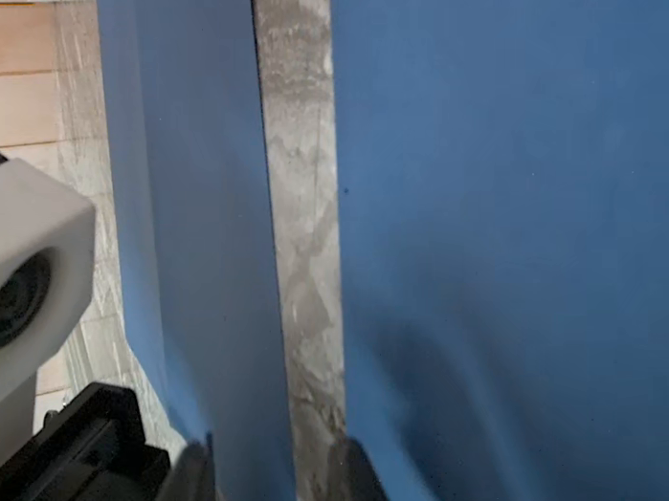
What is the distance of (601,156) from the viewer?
0.212 ft

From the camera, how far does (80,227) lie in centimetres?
10.9

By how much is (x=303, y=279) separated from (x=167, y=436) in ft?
0.561

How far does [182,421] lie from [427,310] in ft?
0.571

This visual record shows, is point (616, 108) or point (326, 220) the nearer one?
point (616, 108)

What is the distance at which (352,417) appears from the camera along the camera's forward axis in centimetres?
12.3

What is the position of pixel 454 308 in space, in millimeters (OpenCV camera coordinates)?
(16, 6, 91)

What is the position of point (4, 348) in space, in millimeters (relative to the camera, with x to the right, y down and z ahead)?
(-53, 14, 103)

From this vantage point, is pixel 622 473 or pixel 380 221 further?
pixel 380 221

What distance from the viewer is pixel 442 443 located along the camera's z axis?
100 mm

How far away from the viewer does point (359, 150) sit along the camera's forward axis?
105 mm

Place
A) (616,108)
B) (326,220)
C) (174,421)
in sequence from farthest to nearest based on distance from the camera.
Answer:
1. (174,421)
2. (326,220)
3. (616,108)

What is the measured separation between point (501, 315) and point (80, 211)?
0.070m

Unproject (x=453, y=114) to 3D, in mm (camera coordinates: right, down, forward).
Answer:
(15, -17, 83)

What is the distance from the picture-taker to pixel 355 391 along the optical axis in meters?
0.121

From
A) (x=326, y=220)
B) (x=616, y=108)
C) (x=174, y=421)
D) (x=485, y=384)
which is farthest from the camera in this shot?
(x=174, y=421)

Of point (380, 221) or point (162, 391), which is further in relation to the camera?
point (162, 391)

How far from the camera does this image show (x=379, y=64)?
95mm

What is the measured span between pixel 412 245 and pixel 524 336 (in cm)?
2.2

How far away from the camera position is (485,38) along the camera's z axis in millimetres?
74

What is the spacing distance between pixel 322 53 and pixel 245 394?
0.319ft

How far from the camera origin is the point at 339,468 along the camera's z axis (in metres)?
0.095

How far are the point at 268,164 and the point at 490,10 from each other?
0.244 feet
